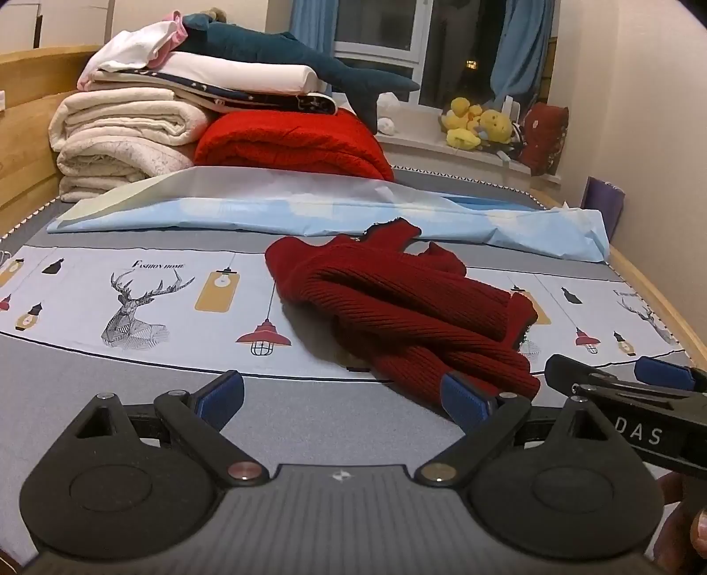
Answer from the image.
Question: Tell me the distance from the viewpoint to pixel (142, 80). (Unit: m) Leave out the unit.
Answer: 0.708

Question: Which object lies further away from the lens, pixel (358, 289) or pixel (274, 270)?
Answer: pixel (274, 270)

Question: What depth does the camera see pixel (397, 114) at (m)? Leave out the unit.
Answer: 1.331

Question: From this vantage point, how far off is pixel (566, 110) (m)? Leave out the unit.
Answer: 1.103

